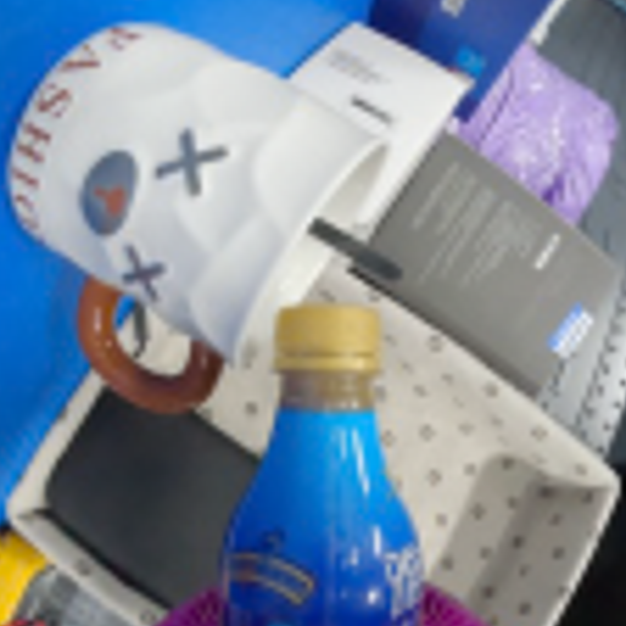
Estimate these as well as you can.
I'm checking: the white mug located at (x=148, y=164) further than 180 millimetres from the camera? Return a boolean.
False

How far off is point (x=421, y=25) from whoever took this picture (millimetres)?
~290 millimetres.

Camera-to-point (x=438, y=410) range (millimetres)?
~359 millimetres.

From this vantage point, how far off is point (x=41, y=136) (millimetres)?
~106 millimetres.

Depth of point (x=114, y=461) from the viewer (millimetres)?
~253 millimetres.

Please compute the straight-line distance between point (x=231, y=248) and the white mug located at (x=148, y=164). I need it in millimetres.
~28 millimetres.

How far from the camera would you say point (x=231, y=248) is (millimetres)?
~104 millimetres.

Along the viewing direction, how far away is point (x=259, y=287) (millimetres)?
~105 millimetres.

